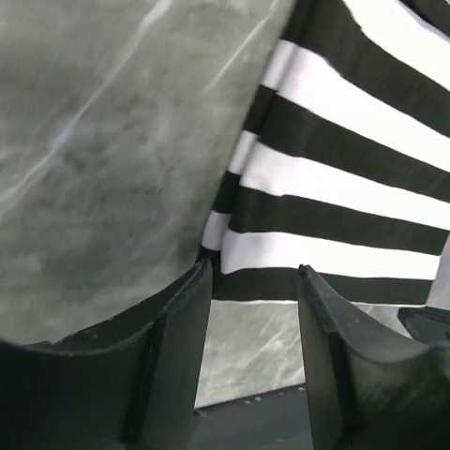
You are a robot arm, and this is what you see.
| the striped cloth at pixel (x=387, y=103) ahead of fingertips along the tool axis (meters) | 0.082 |
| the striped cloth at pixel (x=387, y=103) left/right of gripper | right |
